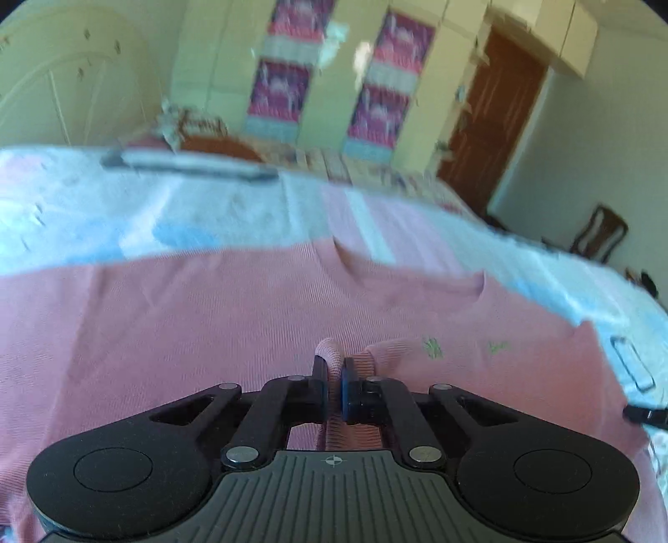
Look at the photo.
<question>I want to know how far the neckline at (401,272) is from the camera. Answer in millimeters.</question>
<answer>about 278 millimeters</answer>
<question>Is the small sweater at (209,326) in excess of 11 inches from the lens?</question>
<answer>nope</answer>
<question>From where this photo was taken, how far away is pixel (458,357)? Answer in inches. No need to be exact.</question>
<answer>about 8 inches</answer>
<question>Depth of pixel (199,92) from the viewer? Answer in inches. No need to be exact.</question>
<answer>about 67 inches</answer>
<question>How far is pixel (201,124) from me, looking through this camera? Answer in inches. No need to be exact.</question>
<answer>about 47 inches</answer>
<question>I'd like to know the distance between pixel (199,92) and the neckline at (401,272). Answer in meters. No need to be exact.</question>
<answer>about 2.21 meters</answer>
